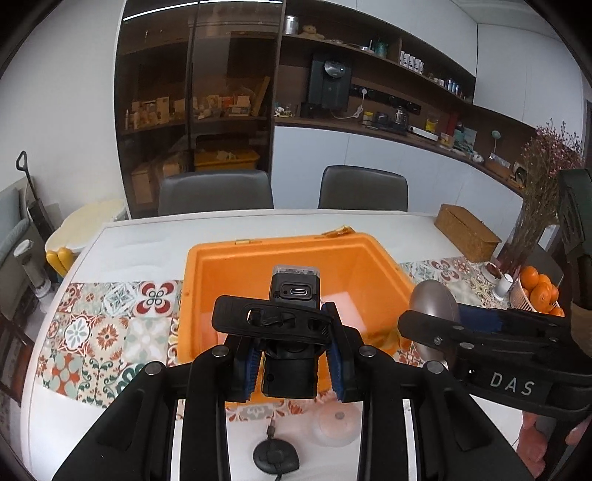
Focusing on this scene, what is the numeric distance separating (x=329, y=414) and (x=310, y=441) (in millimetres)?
52

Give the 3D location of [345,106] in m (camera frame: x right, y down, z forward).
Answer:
(0.345, -0.962, 1.260)

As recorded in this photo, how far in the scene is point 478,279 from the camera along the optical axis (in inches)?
21.06

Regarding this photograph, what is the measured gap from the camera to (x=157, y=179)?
1.130 m

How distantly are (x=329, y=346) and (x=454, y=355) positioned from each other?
64 millimetres

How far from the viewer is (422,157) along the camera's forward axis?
1.219 meters

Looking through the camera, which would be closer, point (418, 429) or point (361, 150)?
point (418, 429)

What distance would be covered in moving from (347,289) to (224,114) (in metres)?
1.124

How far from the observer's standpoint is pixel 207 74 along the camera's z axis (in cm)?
98.1

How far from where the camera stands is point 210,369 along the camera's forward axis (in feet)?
0.217

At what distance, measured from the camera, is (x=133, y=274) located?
43.5 centimetres

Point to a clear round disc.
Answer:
(335, 422)

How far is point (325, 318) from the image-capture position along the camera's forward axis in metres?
0.092

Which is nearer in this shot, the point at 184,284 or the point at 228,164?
the point at 184,284

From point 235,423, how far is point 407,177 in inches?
59.20

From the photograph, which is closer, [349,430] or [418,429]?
[418,429]

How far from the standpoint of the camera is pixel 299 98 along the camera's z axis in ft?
4.025

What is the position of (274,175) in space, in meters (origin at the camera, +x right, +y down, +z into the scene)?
(-0.096, -0.385, 1.096)
